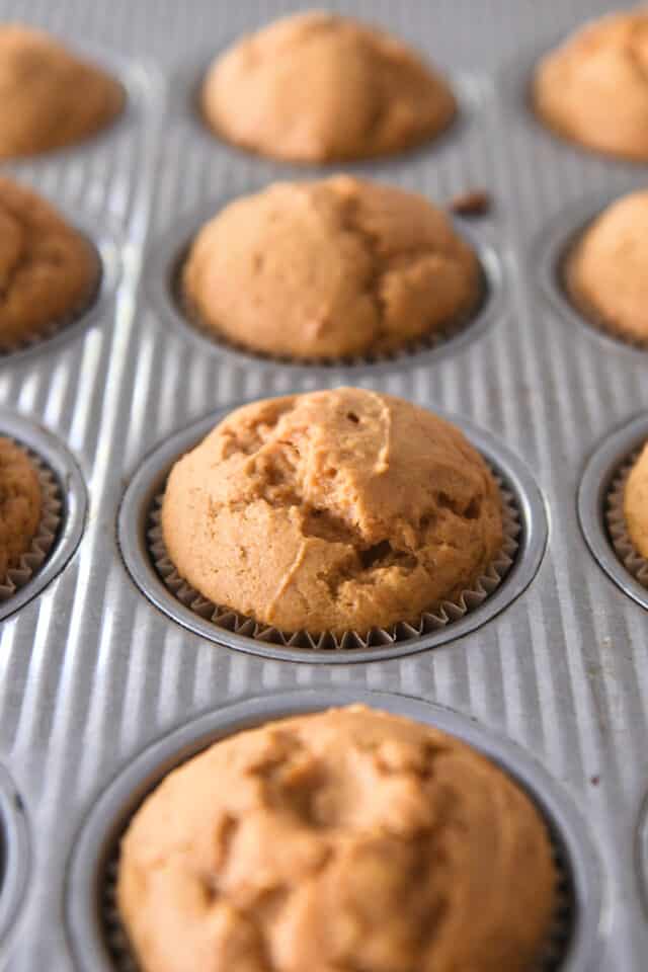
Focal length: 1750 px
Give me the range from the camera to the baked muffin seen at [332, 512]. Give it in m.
approx. 0.319 meters

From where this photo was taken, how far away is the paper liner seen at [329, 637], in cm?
approx. 31.4 centimeters

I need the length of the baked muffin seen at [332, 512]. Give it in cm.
approx. 6.2 centimeters

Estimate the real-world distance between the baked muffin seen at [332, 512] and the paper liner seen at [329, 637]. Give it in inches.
approx. 0.9 inches

